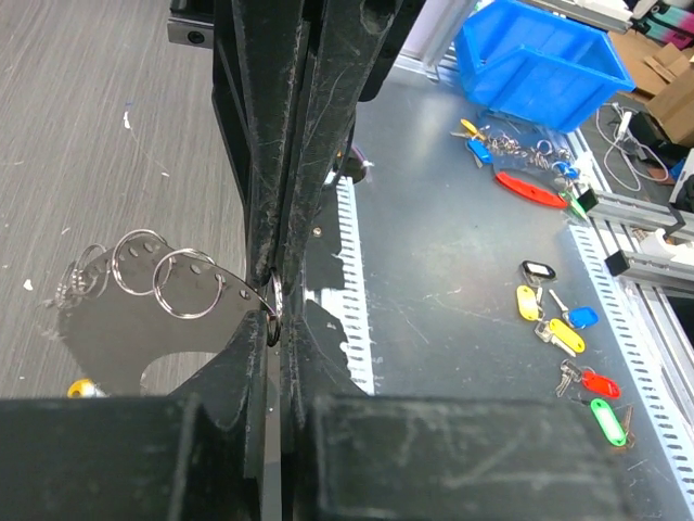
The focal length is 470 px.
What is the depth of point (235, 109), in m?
0.159
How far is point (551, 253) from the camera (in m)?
0.625
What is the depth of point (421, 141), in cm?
68.0
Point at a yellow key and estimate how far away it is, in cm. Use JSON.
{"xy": [561, 330], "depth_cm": 54.5}
